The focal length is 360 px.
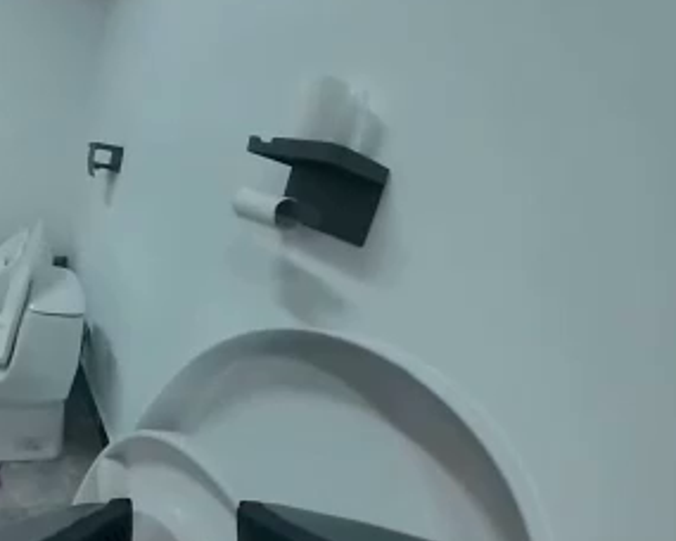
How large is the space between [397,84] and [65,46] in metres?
2.348

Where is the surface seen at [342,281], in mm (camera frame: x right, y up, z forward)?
(7, -14, 507)

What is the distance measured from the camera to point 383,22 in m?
0.504

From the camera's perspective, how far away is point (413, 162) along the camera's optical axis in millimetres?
462

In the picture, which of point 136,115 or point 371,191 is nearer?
point 371,191

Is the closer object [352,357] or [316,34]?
[352,357]

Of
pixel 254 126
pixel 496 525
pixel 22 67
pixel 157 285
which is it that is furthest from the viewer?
pixel 22 67

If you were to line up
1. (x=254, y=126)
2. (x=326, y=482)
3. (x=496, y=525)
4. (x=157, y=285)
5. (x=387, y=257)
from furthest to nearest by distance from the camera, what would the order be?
1. (x=157, y=285)
2. (x=254, y=126)
3. (x=387, y=257)
4. (x=326, y=482)
5. (x=496, y=525)

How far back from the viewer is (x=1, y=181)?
5.219 ft

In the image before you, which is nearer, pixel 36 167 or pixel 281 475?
pixel 281 475

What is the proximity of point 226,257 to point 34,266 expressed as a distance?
0.603 m

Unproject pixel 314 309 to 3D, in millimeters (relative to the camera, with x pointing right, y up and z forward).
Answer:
(-33, -56, 531)

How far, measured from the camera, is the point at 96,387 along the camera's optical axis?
47.19 inches

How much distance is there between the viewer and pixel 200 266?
74.5 centimetres

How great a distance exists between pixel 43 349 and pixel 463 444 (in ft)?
3.495

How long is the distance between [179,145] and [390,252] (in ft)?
2.246

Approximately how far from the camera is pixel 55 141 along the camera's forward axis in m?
1.775

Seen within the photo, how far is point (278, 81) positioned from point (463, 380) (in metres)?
0.563

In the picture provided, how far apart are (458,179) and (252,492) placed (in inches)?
14.92

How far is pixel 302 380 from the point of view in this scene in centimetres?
25.4

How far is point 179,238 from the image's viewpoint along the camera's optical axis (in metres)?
0.822

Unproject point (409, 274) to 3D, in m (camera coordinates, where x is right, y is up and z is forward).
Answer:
(0.083, -0.003, 0.450)

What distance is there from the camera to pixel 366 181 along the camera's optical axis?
0.476 m
